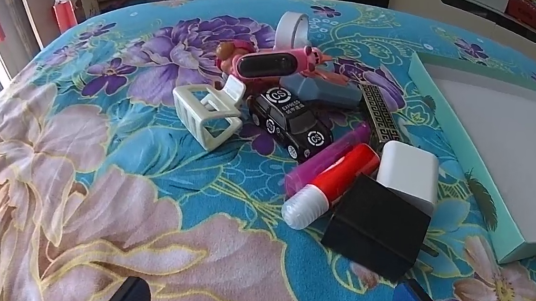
Is a black toy car in the frame?
Yep.
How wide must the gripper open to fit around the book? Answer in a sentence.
I can't see the book here.
Point to a red tube.
[330, 186]
